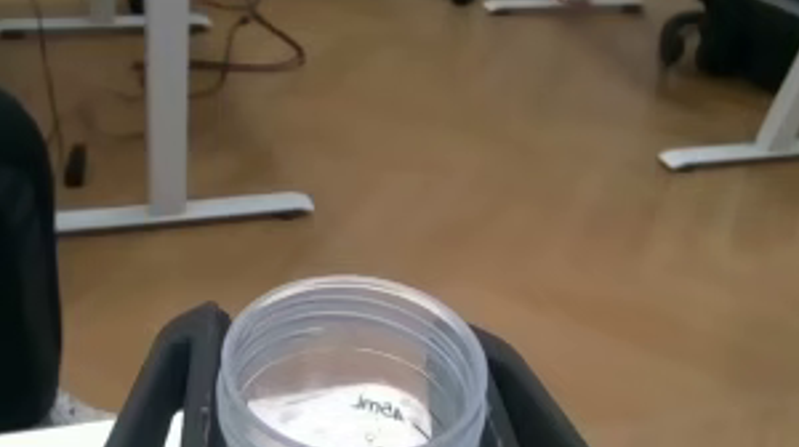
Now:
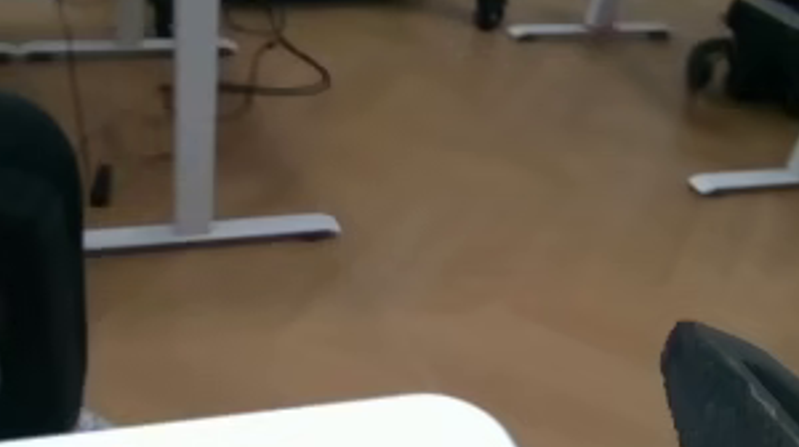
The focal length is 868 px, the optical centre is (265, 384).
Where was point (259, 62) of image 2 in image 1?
[233, 38]
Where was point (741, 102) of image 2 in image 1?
[713, 77]
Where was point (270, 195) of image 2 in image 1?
[244, 174]
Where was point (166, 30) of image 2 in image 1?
[138, 7]
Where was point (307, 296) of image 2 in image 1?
[281, 276]
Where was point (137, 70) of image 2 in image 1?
[110, 48]
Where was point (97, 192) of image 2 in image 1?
[71, 173]
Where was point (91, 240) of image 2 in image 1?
[65, 222]
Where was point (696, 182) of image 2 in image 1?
[666, 157]
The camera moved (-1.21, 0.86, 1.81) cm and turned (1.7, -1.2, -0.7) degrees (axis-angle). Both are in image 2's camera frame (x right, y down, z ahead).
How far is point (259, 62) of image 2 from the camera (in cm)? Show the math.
Match in image 1: (233, 38)
Lens distortion: small
Without the rotation = (233, 38) rotated by (-1.7, 1.2, 0.7) degrees = (255, 67)
Parallax in y = 67 - 62 = 5 px, too small to triangulate
Depth by eye ≈ 235.4 cm
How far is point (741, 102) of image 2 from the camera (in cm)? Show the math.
Match in image 1: (713, 77)
Lens distortion: small
Without the rotation = (713, 77) rotated by (-1.7, 1.2, 0.7) degrees = (735, 108)
Parallax in x = 735 - 741 = -6 px, too small to triangulate
Depth by eye ≈ 236.9 cm
